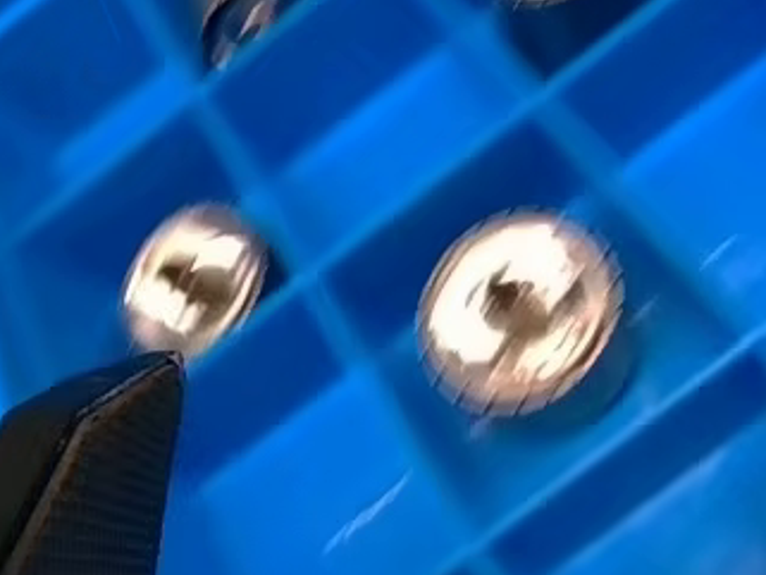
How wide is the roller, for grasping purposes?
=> Roughly 3.7 cm.
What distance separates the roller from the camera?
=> Roughly 16.2 cm.
